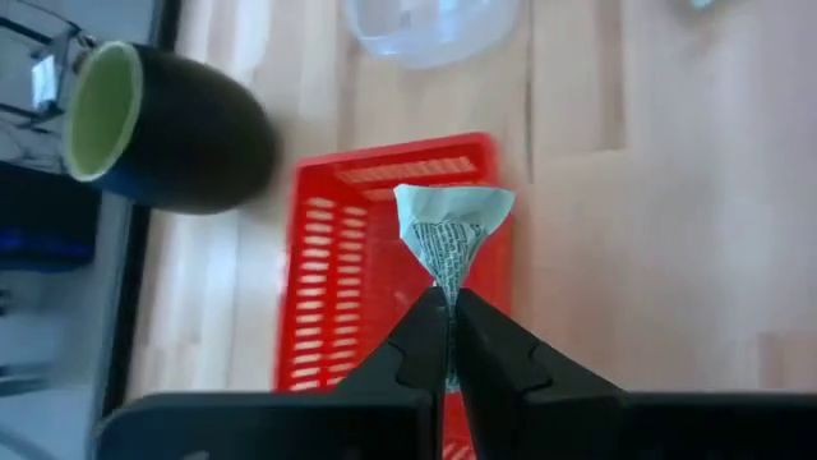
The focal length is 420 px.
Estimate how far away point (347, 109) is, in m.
0.284
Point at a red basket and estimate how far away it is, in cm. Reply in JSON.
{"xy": [359, 279], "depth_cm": 24.7}
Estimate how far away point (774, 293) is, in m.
0.157
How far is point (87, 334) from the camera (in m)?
2.038
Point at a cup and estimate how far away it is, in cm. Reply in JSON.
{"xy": [171, 136], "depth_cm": 23.4}
